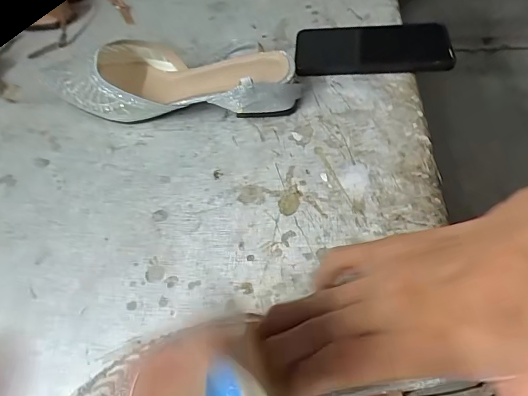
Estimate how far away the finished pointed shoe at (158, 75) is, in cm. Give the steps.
Opposite edges: (50, 83), (303, 85)
True span across the line of sight ≈ 25.0 cm
Apparent span = sqrt((303 - 50)^2 + (85 - 83)^2) = 253 px
Focal length ≈ 400 px
Distance = focal length * true span / apparent span = 400 * 25.0 / 253 = 39.5 cm
